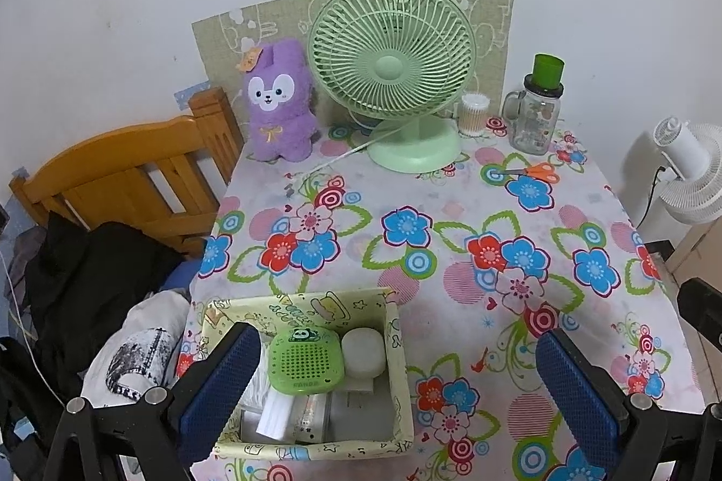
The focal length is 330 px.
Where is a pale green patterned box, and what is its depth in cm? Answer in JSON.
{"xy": [306, 449], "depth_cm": 21.6}
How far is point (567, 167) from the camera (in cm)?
56.0
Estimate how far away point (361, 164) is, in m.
0.58
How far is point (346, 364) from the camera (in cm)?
30.6
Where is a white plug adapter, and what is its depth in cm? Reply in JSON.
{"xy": [363, 353], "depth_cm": 31.2}
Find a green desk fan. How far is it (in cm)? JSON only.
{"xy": [392, 70], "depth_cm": 37.1}
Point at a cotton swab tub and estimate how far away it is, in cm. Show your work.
Pixel: (473, 114)
Opposite edges: (456, 113), (489, 116)
Apparent span = √((489 - 456)² + (116 - 113)²) = 33 px
Actual span ≈ 6.2 cm
Distance from the camera = focal length · actual span / apparent span = 330 · 6.2 / 33 = 62.0 cm
